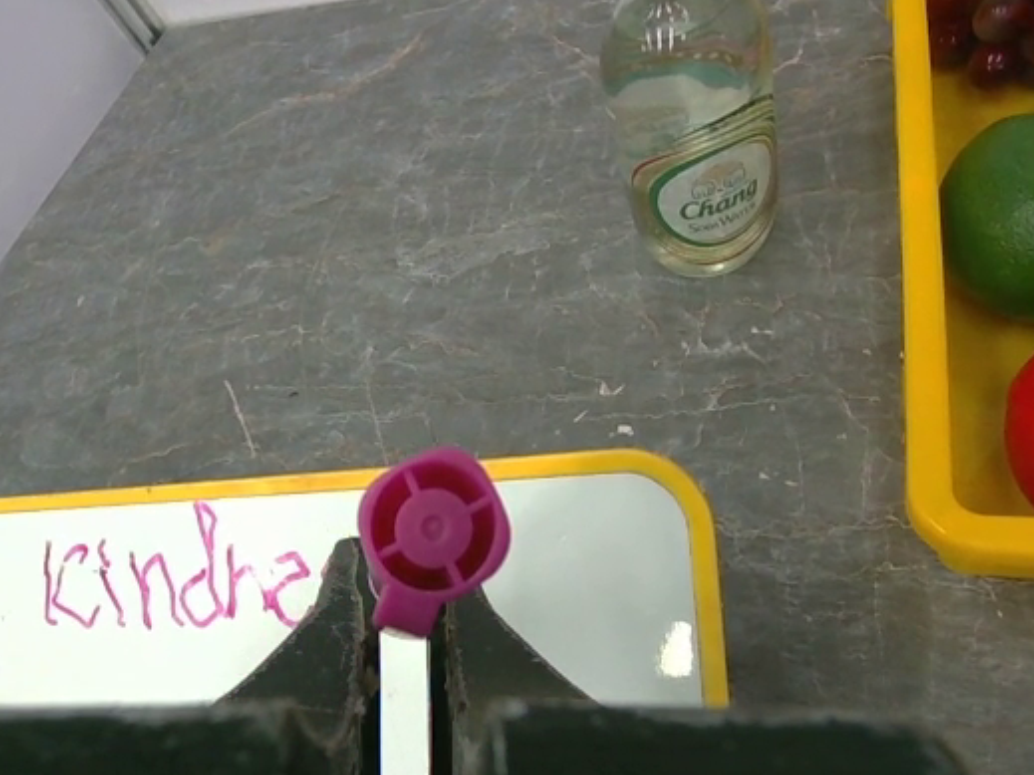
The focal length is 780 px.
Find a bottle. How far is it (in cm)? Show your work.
Location: (686, 62)
Edge pixels: (617, 134), (773, 127)
Span in the image = √((773 − 617)² + (134 − 127)²) = 156 px
Physical span ≈ 6.2 cm
Distance = focal length × physical span ÷ span in the image = 780 × 6.2 ÷ 156 = 31.0 cm
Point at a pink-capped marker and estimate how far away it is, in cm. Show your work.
Location: (433, 520)
Edge pixels: (422, 454), (446, 601)
Span in the image = √((446 − 422)² + (601 − 454)²) = 149 px
Physical span ≈ 1.9 cm
Distance = focal length × physical span ÷ span in the image = 780 × 1.9 ÷ 149 = 9.9 cm
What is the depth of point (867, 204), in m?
0.363
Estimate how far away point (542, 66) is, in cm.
50.9
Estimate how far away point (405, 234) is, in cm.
48.7
